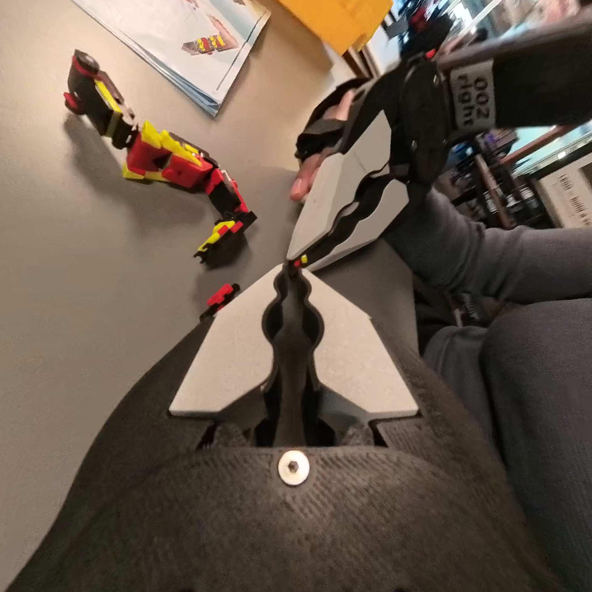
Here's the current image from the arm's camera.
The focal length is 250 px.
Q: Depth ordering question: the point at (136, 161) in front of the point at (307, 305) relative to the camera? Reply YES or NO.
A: NO
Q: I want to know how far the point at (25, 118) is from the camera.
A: The camera depth at the point at (25, 118) is 11.4 centimetres.
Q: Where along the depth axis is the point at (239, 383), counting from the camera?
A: Measured from the camera, the point at (239, 383) is 7.1 centimetres away.
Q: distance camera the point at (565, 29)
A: From the lens, the point at (565, 29) is about 11.4 centimetres away.
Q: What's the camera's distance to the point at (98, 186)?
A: Looking through the camera, the point at (98, 186) is about 12.4 centimetres away.
